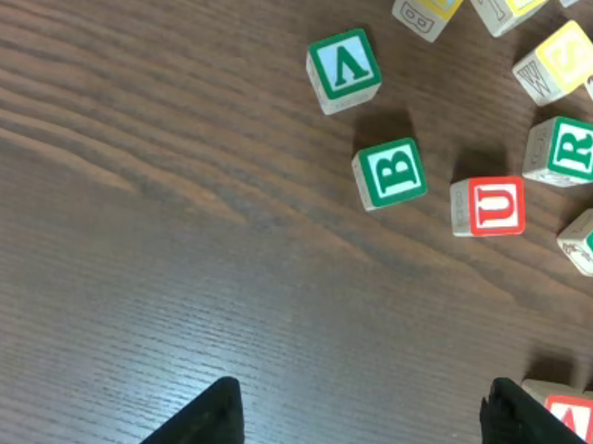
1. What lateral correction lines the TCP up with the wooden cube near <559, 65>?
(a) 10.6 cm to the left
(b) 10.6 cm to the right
b
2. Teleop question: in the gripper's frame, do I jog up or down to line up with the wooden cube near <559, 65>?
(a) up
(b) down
a
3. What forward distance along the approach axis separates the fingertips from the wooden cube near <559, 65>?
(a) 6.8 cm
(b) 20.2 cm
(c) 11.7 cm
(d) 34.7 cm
b
